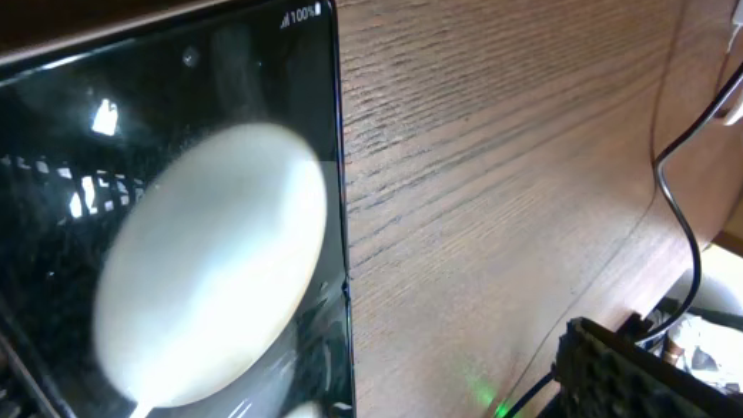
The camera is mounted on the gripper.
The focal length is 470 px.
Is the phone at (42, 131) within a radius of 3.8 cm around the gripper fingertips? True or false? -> False
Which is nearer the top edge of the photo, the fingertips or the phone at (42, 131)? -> The phone at (42, 131)
